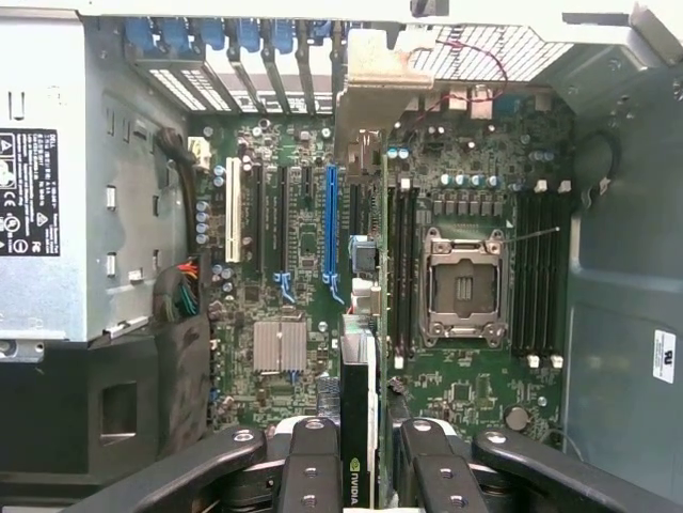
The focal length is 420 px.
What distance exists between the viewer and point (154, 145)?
0.968 ft

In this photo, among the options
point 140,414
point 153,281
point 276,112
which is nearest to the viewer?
point 140,414

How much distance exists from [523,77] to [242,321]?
29.6cm

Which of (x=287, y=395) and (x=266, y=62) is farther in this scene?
(x=287, y=395)

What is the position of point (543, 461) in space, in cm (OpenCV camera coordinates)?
(4.3, 4.3, 8.9)

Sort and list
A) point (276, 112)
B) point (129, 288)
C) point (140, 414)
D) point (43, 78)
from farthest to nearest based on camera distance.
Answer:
point (276, 112) → point (129, 288) → point (140, 414) → point (43, 78)

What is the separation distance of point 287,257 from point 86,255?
0.553ft

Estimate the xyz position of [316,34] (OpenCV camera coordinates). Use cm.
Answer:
(-1.4, -13.0, 24.0)

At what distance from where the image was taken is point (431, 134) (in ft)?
1.163

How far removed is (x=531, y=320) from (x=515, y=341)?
0.076ft

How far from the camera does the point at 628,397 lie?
0.946 feet

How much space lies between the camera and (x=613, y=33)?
223 mm

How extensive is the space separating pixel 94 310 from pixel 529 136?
1.154 feet

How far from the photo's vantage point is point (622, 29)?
0.732 feet

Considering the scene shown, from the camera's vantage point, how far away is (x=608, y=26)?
22.3 centimetres

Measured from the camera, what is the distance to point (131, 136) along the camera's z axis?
0.262m

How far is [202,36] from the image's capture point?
236 millimetres

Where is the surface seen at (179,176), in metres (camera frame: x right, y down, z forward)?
(-0.131, -0.069, 0.341)

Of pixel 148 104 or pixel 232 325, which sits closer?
pixel 148 104

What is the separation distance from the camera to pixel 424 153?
358 mm

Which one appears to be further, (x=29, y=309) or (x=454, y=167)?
(x=454, y=167)

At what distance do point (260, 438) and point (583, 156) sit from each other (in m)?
0.354

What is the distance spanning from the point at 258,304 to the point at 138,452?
151 mm
